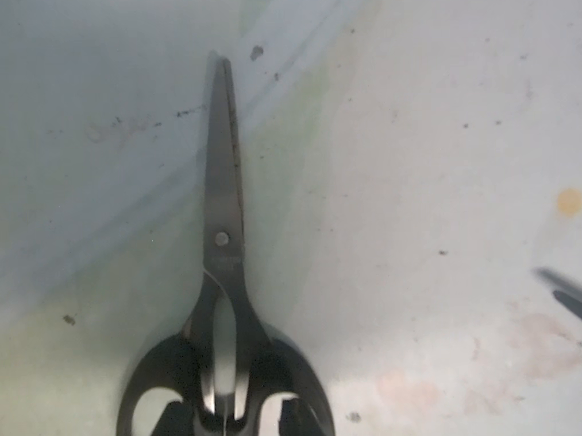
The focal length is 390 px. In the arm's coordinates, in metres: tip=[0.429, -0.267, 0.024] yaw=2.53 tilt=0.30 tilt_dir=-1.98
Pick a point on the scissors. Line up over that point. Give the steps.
Scissors: at (176, 366)
Where the gripper would land: (238, 386)
Gap right in the picture ≈ -0.015 m
Gap up in the picture ≈ 0.006 m
Picture right, in the arm's axes = (cos(yaw), sin(yaw)) = (cos(2.53), sin(2.53)) = (-0.819, 0.574)
Picture up, in the arm's axes = (-sin(yaw), cos(yaw)) = (-0.574, -0.819)
Move = gap right × picture right + gap up × picture up = -0.015 × (-0.819, 0.574) + 0.006 × (-0.574, -0.819) = (0.009, -0.014) m
New position = tip + move = (0.429, -0.267) + (0.009, -0.014) = (0.438, -0.281) m
Distance to move = √(0.009² + (-0.014)²) = 0.017 m
Lined up already (within 0.02 m)? 0.017 < 0.02, so yes
